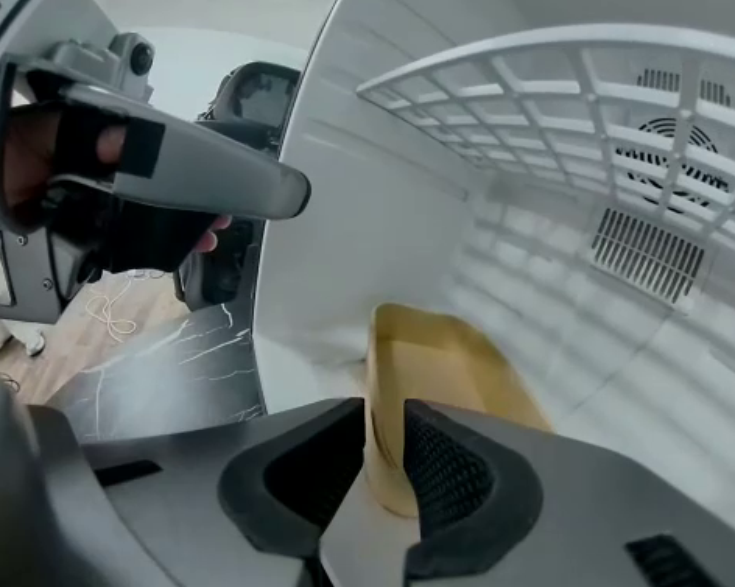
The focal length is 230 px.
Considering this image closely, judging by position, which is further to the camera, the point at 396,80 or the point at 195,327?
the point at 195,327

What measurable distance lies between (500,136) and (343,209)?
0.427ft

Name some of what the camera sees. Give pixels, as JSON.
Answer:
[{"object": "shallow tan container", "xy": [449, 363]}, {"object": "white wire shelf", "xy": [618, 95]}]

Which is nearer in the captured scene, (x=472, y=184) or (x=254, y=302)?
(x=254, y=302)

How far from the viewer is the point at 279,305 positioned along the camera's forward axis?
207mm

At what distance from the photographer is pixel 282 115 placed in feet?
1.563

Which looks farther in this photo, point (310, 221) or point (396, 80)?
point (310, 221)

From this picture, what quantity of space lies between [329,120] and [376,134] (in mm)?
38

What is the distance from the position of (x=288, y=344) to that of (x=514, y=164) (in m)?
0.265

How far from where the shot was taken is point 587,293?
0.152 meters

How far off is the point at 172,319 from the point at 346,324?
0.279 m

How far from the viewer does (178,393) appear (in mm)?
218

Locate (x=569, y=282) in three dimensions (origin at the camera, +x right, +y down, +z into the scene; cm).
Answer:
(17.6, -0.9, 16.6)

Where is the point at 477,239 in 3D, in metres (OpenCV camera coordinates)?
(0.124, -0.062, 0.248)

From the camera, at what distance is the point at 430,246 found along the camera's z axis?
0.246 m

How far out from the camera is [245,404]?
23.1cm

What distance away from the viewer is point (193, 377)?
0.785ft

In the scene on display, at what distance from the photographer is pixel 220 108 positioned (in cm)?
43.0
